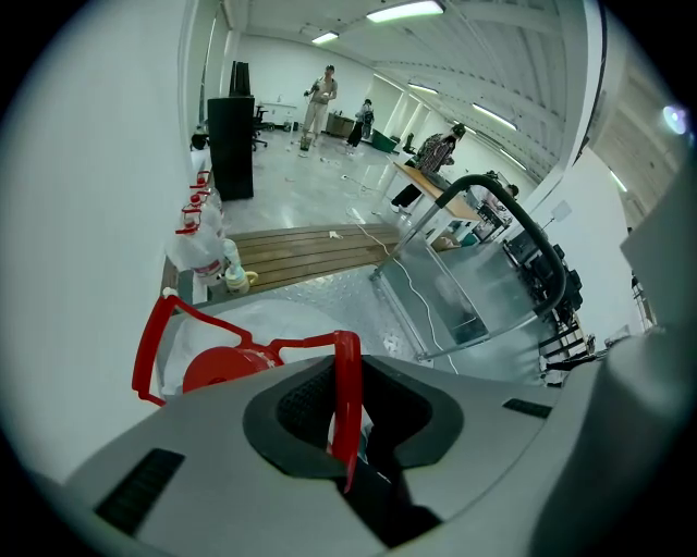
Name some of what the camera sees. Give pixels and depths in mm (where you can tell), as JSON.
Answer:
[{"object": "red carrying handle", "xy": [346, 398], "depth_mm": 83}, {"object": "wooden pallet", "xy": [310, 250], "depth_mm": 1295}, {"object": "red cap", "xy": [221, 369]}]

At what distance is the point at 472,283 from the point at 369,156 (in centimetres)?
445.3

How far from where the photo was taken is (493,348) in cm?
118.0

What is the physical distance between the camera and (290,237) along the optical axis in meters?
1.346

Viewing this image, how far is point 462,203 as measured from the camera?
5.736ft

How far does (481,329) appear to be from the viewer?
1.531 ft

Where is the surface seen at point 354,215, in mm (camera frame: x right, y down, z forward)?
(104, -794, 2022)

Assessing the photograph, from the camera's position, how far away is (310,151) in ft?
9.863

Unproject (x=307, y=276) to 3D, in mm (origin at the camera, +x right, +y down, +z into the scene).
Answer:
(-264, -8, 1106)

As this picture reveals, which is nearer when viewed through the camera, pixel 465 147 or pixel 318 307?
pixel 318 307

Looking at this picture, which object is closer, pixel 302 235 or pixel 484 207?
pixel 302 235

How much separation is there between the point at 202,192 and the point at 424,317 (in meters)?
1.789

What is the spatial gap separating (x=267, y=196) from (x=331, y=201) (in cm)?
80.8

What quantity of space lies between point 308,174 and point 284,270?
2.018 metres

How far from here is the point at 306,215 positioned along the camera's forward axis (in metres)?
1.730

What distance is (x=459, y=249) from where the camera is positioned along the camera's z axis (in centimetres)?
196.0

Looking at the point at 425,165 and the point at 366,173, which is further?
the point at 366,173

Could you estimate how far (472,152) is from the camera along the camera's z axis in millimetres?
4022
